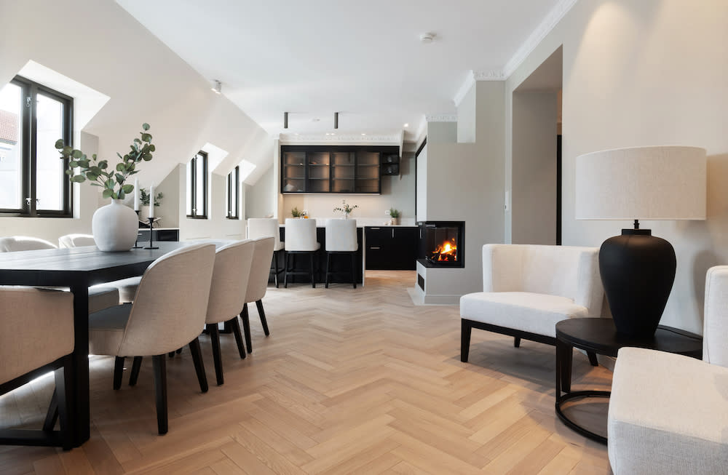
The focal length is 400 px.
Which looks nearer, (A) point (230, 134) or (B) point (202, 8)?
(B) point (202, 8)

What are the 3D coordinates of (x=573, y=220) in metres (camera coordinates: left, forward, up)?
(-1.60, 3.07, 0.13)

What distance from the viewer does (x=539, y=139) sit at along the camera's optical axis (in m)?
4.36

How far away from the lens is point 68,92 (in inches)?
152

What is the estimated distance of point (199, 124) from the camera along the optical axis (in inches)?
224

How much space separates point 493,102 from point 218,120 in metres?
3.94

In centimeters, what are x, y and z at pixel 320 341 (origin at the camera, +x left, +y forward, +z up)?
(32, 301, -78)

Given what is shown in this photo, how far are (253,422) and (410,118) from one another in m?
5.89

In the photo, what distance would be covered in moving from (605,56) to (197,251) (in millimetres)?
2786

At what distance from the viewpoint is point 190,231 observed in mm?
6387

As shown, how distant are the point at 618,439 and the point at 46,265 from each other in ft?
6.53

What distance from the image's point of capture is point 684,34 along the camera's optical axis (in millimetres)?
1965

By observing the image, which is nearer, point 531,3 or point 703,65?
point 703,65

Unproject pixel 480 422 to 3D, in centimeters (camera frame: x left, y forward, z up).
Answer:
(-52, 177, -82)

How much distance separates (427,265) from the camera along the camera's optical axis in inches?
183

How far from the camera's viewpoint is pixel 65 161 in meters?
3.90

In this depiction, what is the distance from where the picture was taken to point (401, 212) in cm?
874

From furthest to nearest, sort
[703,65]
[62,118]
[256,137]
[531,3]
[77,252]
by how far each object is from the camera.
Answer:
[256,137], [62,118], [531,3], [77,252], [703,65]

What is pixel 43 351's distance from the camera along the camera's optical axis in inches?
54.3

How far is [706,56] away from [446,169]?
2.92 m

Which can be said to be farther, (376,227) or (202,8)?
(376,227)

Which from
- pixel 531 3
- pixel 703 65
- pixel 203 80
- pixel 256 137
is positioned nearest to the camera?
pixel 703 65

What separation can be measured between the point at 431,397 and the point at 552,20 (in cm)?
328
